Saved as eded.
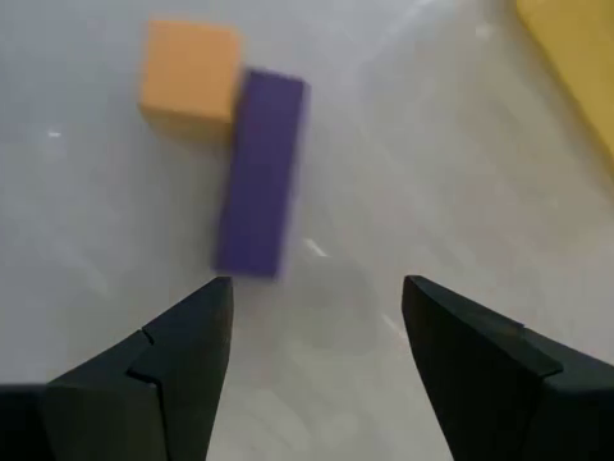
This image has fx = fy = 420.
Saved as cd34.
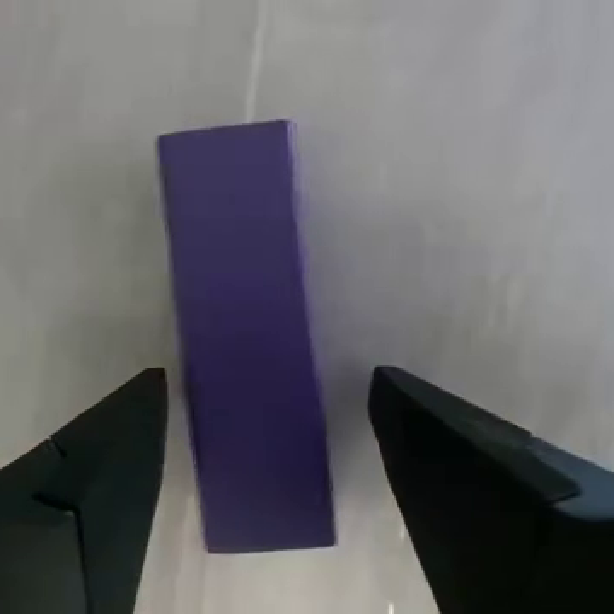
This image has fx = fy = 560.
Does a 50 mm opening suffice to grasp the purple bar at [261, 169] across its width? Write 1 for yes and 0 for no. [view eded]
1
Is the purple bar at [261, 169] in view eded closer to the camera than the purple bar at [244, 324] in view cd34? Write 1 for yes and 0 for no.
0
